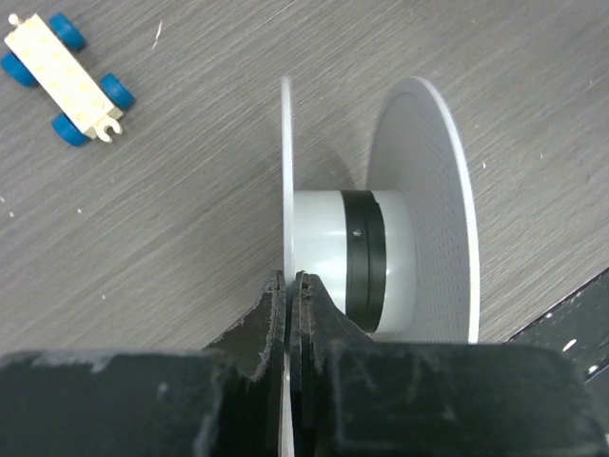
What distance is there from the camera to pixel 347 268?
188 millimetres

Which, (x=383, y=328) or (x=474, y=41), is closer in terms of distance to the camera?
(x=383, y=328)

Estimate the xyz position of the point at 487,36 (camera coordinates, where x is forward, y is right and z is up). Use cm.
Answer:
(34.5, 15.5, 16.2)

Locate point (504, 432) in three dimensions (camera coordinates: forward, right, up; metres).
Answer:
(0.030, 0.015, -0.015)

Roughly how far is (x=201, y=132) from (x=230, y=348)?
0.29 meters

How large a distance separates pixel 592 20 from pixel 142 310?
1.471ft

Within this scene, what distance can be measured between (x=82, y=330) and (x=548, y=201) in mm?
397

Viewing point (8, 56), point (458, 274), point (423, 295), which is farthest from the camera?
point (8, 56)

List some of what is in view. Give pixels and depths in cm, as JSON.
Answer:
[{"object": "white spool", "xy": [343, 256], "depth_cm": 18.9}]

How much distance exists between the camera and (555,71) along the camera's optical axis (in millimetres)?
345

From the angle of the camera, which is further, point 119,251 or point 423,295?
point 119,251

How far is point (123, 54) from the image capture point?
34.0 centimetres

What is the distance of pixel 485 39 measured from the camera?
0.34 meters

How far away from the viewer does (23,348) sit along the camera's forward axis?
32.8cm

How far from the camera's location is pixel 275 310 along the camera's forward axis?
10.3cm

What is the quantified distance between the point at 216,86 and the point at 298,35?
0.264 ft

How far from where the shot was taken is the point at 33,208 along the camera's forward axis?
1.093 ft

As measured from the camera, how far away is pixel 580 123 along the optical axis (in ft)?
1.12
